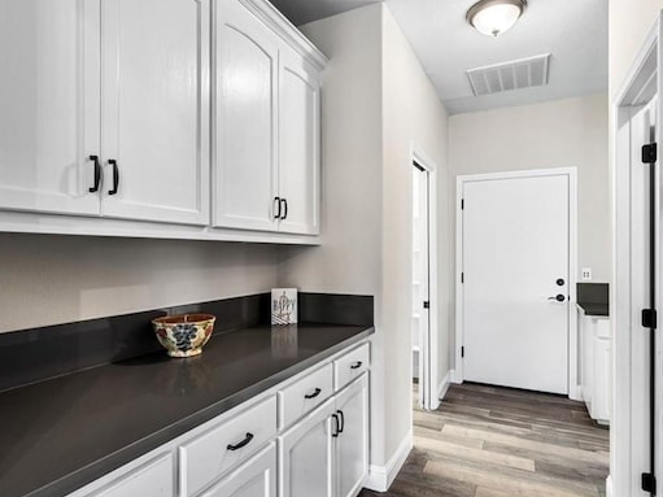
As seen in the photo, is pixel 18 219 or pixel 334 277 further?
pixel 334 277

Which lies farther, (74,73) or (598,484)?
(598,484)

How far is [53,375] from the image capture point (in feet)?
4.29

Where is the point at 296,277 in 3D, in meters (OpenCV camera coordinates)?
(-0.21, 0.17, 2.44)

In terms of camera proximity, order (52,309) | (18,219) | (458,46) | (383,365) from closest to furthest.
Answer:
(18,219), (52,309), (383,365), (458,46)

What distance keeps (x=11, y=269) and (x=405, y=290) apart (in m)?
2.01

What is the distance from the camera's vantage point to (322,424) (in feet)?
5.55

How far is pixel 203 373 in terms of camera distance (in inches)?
53.7

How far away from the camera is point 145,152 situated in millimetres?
1277

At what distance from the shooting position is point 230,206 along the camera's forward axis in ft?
5.44

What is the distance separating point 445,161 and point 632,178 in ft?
6.89

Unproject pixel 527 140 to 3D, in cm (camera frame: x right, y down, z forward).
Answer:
(178, -98, 384)

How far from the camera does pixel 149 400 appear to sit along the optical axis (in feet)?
3.65

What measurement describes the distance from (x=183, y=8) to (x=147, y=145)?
1.74 feet

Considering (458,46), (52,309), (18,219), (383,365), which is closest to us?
(18,219)

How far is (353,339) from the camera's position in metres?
2.00

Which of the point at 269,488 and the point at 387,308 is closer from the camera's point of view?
the point at 269,488

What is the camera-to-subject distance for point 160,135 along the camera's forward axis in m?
1.33

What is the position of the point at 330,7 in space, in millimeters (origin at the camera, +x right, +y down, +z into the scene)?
(-9, -1328, 2298)

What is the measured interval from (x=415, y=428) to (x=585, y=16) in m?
2.81

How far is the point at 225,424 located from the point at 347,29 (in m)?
2.12

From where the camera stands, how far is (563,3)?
7.41 feet

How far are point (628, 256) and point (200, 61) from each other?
204 centimetres
